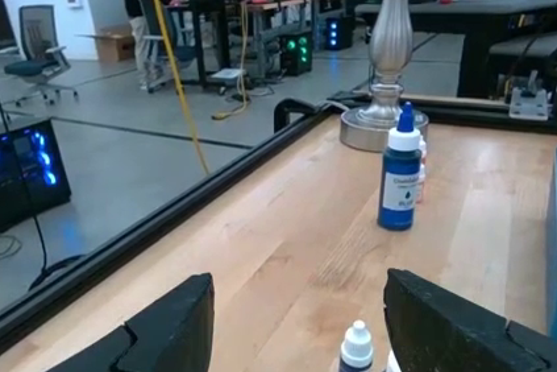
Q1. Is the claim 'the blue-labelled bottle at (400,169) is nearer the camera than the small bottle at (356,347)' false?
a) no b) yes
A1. b

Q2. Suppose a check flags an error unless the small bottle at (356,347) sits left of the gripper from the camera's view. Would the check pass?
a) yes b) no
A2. b

